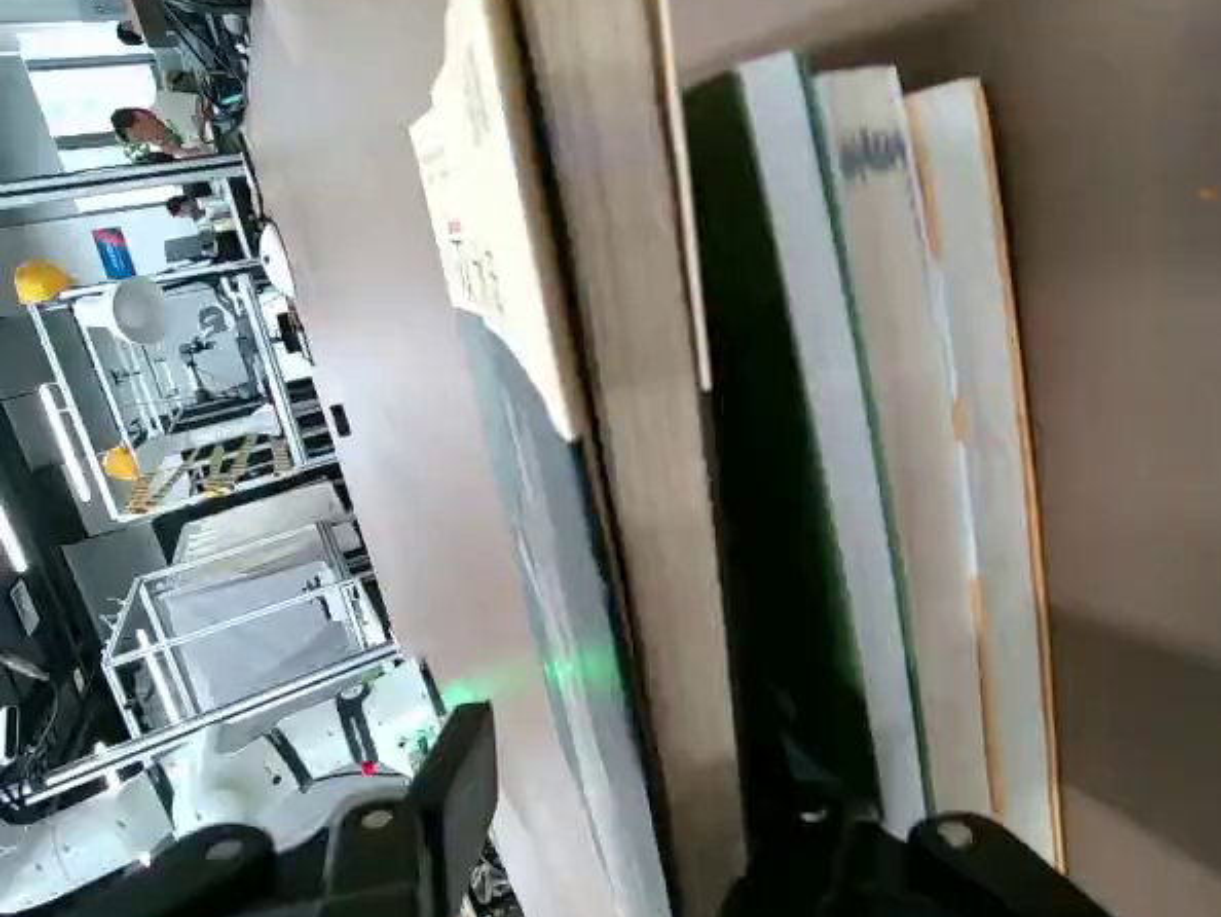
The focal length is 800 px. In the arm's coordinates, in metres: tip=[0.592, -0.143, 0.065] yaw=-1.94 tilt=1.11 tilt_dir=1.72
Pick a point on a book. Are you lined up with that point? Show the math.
Book: at (948, 114)
Where the gripper would land, going straight down: (616, 730)
Gap right in the image ≈ 0.004 m
Gap up in the image ≈ 0.109 m
Image right, in the arm's axes = (cos(yaw), sin(yaw)) = (cos(-1.94), sin(-1.94)) = (-0.361, -0.933)
Image up, in the arm's axes = (-sin(yaw), cos(yaw)) = (0.933, -0.361)
Move = gap right · image right + gap up · image up = 0.004 · (-0.361, -0.933) + 0.109 · (0.933, -0.361) = (0.100, -0.043) m
New position = tip + move = (0.592, -0.143) + (0.100, -0.043) = (0.692, -0.186) m
Length of the move = √(0.100² + (-0.043)²) = 0.109 m
Lined up (within 0.02 m)? 0.109 ≥ 0.02, so no
